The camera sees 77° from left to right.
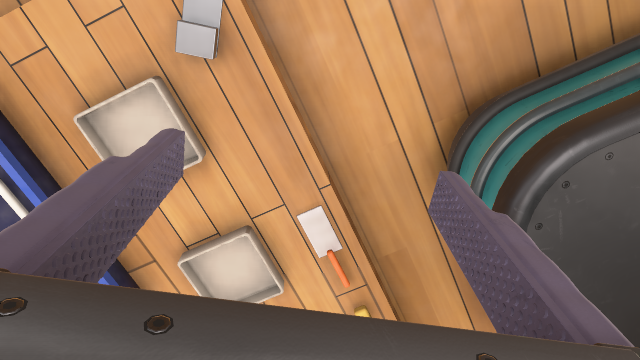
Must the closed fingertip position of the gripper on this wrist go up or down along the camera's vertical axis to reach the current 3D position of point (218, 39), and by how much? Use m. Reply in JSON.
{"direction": "up", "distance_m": 0.185}

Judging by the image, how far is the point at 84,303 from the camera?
7.0cm

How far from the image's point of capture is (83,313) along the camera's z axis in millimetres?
68

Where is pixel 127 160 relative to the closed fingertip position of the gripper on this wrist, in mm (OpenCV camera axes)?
(-69, -4, -55)

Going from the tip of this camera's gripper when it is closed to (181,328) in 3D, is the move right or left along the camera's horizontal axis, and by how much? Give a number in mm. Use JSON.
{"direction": "left", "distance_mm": 19}

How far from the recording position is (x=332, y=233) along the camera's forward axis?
2.185 feet

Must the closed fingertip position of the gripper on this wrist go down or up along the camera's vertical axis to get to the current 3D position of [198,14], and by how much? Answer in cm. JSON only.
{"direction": "up", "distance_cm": 21.3}

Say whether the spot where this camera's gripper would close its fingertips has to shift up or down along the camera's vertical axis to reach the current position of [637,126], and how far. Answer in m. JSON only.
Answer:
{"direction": "up", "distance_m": 0.049}

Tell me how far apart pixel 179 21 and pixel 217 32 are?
47 mm

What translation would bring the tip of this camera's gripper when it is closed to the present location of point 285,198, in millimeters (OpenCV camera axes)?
(-50, 33, 434)

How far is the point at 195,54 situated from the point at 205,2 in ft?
0.224

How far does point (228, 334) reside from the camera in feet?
0.226

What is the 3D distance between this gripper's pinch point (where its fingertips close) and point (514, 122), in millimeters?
375

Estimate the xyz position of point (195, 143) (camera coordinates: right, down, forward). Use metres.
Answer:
(-0.177, -0.052, 0.576)

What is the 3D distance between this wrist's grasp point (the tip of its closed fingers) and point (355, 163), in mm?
486

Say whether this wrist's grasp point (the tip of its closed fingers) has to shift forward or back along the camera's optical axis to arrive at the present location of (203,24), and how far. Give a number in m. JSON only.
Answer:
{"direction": "forward", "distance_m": 0.328}

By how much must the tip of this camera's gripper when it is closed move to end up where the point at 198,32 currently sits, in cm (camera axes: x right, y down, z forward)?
(-15.1, -18.5, 31.0)

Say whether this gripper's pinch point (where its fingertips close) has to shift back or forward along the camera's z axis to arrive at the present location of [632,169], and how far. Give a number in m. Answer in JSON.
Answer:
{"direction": "forward", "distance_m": 0.207}

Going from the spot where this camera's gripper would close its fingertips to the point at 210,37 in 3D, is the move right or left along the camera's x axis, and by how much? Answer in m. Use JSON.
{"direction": "left", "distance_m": 0.136}

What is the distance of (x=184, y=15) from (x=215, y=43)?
56 millimetres
